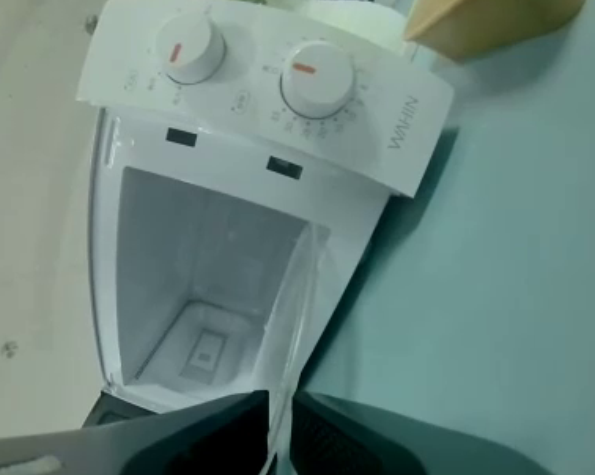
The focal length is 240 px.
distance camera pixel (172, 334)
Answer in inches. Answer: 14.1 inches
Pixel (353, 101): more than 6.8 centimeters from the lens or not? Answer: yep
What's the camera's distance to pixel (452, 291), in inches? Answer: 4.1 inches
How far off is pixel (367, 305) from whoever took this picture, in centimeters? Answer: 18.5 centimeters
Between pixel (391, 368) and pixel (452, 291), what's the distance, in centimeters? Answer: 5.9 centimeters
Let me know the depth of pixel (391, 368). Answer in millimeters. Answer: 123 millimeters
